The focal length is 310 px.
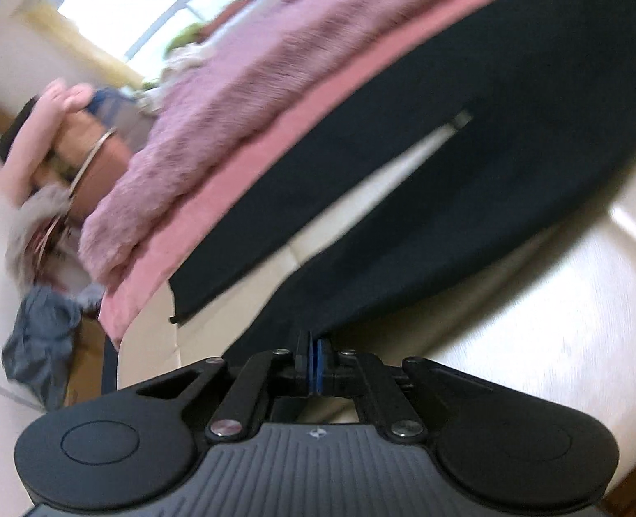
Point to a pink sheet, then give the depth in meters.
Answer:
[242, 185], 0.438 meters

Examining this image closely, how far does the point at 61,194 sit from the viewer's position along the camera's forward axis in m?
1.130

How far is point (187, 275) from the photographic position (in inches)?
15.61

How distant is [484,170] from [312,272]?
153 millimetres

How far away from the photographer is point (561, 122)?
6.46 inches

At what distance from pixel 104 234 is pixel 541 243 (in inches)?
24.26

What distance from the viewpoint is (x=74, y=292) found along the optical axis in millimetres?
1243

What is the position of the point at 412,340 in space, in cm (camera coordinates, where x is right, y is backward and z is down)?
(5.7, -17.5, 4.9)

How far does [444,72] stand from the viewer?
279mm

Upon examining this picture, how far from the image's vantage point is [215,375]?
0.277 ft

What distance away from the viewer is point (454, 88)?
25.7 centimetres

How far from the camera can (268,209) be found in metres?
0.346

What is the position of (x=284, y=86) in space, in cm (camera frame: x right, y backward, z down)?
(-5.2, -41.8, -26.5)

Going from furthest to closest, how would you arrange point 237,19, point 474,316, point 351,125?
point 237,19 > point 351,125 > point 474,316

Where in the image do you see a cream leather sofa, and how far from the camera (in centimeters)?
[521, 312], 14.7 centimeters

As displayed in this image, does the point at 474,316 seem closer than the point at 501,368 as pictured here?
No

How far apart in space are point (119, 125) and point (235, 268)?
6.745 feet

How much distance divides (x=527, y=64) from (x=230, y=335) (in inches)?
16.26

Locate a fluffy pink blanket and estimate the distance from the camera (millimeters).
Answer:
(217, 127), 428 millimeters

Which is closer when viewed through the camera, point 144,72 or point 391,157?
point 391,157
